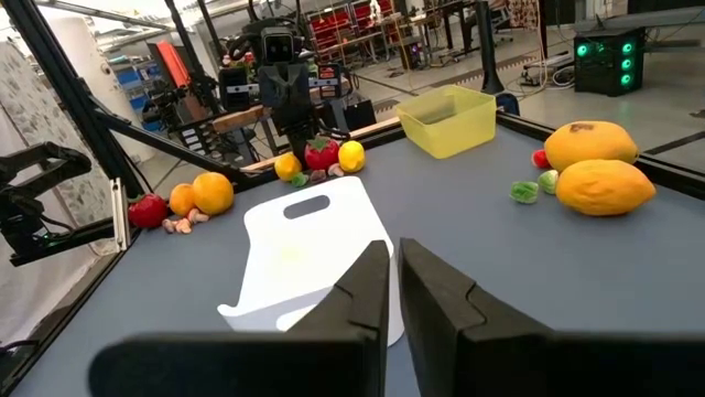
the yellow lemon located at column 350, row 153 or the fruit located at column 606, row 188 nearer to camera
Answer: the fruit
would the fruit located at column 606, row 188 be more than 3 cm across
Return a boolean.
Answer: true
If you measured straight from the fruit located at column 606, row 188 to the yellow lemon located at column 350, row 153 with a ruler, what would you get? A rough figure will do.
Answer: 38 cm
